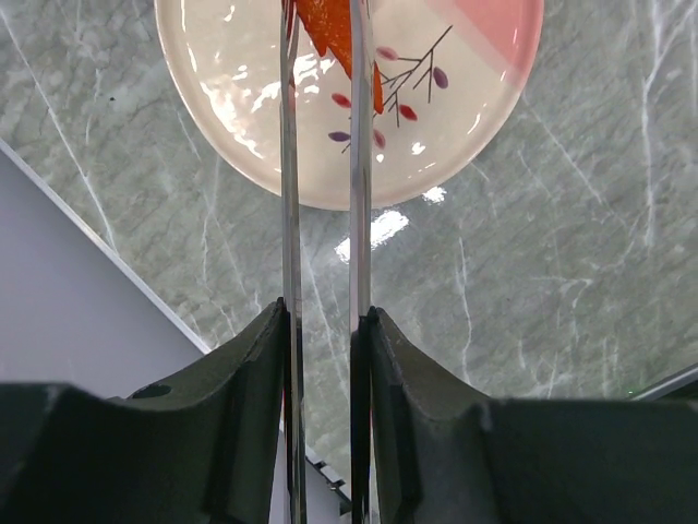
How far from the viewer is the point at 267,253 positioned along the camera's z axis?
298 mm

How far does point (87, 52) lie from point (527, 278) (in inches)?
12.53

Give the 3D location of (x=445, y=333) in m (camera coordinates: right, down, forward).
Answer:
(0.074, 0.052, 0.323)

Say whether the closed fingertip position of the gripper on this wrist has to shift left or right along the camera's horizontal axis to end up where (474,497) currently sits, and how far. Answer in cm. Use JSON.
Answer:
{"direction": "right", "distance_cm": 1.9}

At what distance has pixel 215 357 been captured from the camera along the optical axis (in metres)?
0.10

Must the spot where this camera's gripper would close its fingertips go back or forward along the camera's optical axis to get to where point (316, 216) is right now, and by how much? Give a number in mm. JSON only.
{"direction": "forward", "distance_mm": 138}

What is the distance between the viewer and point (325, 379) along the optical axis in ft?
1.11

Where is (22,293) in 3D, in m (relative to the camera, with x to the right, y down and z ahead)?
(-0.195, 0.017, 0.254)

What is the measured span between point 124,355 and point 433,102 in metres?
0.26

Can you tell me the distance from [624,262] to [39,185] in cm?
40.5

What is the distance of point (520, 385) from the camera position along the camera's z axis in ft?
1.12

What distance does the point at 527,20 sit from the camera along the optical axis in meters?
0.23

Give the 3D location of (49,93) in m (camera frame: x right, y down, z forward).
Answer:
(-0.181, -0.104, 0.257)

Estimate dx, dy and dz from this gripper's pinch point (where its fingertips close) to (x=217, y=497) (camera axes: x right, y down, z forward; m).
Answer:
(-0.017, 0.023, -0.075)

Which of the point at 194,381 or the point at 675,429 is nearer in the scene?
the point at 675,429

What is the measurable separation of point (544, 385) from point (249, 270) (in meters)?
0.25

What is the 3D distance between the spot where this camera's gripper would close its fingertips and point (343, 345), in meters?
0.18

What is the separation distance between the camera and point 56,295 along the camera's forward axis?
27.2 centimetres

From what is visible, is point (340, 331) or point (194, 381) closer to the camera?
point (194, 381)

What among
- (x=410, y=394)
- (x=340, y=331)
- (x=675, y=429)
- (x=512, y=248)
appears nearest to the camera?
(x=675, y=429)

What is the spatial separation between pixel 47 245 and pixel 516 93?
0.32 metres

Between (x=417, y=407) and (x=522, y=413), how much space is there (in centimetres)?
3.0

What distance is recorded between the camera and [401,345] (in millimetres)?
106

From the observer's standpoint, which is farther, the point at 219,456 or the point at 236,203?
the point at 236,203

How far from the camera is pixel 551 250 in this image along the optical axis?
0.977 feet

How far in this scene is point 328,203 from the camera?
0.27 meters

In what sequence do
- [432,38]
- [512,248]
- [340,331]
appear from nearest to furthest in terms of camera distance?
1. [432,38]
2. [512,248]
3. [340,331]
